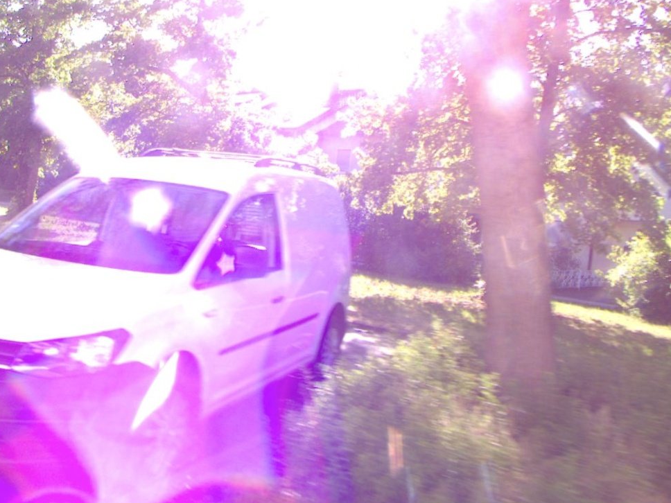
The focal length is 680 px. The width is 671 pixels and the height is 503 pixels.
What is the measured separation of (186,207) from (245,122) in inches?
481

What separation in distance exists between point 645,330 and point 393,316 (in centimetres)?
687

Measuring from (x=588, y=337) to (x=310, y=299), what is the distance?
25.7 ft

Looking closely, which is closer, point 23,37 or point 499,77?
point 499,77

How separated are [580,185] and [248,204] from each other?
9.44 metres

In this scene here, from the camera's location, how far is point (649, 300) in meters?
17.8

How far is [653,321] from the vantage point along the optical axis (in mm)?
18014

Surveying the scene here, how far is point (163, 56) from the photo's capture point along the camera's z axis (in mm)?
16046

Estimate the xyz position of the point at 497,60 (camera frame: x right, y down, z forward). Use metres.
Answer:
(0.97, -1.13, 4.33)

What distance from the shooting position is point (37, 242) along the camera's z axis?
4124 mm

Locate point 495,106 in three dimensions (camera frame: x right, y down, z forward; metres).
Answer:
(0.96, -0.86, 4.38)

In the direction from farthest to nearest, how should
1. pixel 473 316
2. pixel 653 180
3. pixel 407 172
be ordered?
pixel 407 172
pixel 653 180
pixel 473 316

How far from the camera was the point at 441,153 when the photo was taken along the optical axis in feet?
55.1

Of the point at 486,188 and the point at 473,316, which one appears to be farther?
the point at 473,316

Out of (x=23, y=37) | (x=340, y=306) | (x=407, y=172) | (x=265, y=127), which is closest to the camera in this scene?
(x=340, y=306)

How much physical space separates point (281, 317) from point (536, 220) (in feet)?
5.81

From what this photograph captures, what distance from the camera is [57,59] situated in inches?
863

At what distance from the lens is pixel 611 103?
13.0 m

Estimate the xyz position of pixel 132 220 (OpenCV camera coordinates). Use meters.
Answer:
(-1.76, -0.26, 5.74)

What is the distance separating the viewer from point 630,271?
58.4 feet

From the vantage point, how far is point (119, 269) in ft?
12.2

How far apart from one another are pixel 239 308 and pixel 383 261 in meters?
19.1

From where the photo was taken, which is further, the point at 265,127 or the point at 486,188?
the point at 265,127
